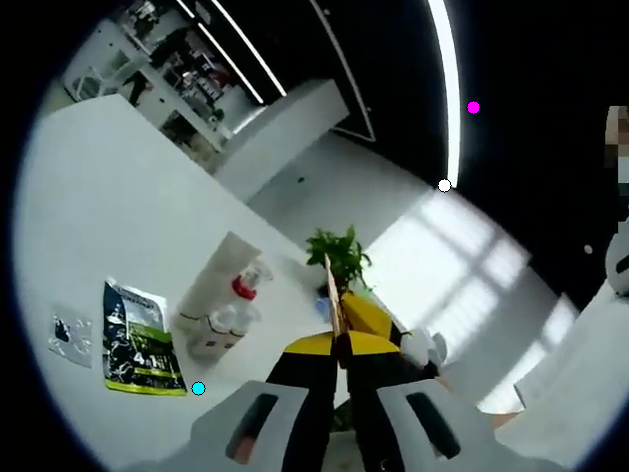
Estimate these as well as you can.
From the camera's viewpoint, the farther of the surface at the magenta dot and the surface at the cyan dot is the surface at the magenta dot.
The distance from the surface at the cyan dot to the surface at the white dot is 3.10m.
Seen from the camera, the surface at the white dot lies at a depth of 2.43m.
